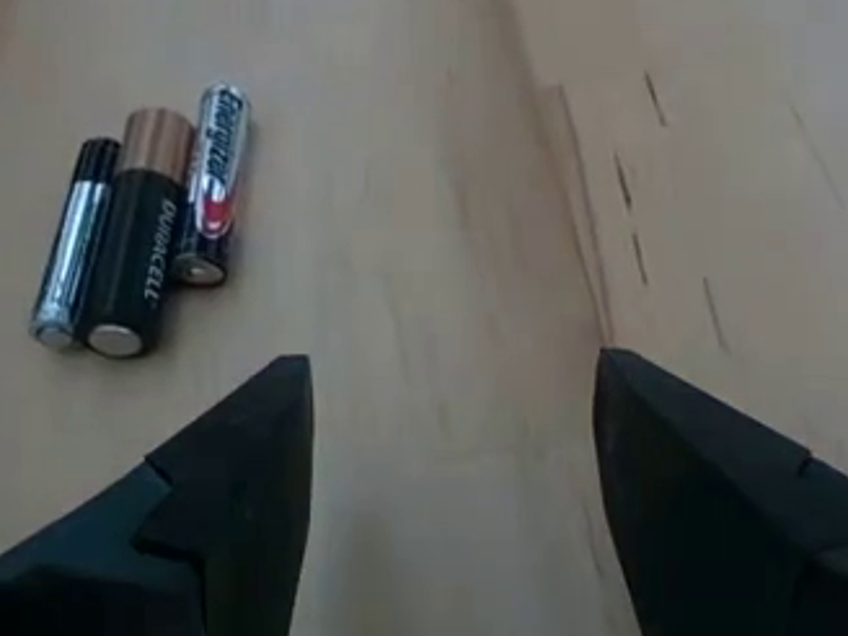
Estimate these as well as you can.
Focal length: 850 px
Q1. Vertically, in the tool's frame, how far is it from the tool tip's line to the copper-topped battery at <159, 135> in meters?
A1. 0.019 m up

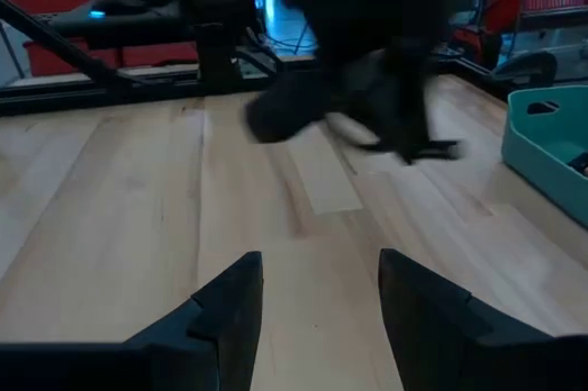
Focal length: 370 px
Q2. Vertically, in the tool's frame, how far is it from the tool tip's line to the teal bin at <577, 119> in meters?
A2. 0.010 m up

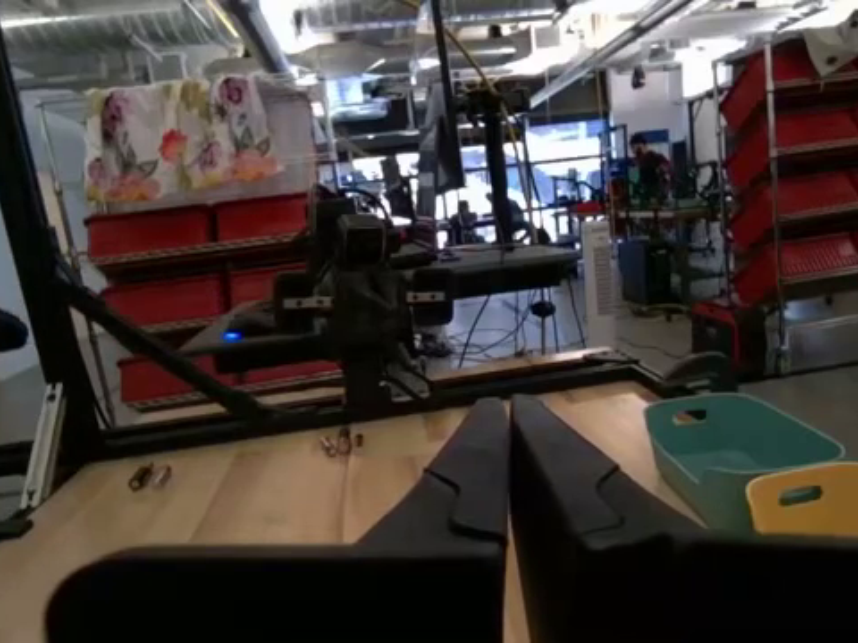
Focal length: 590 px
Q3. Vertically, in the tool's frame, how far is it from the tool tip's line to the yellow bin at <846, 499> in meters?
A3. 0.192 m down

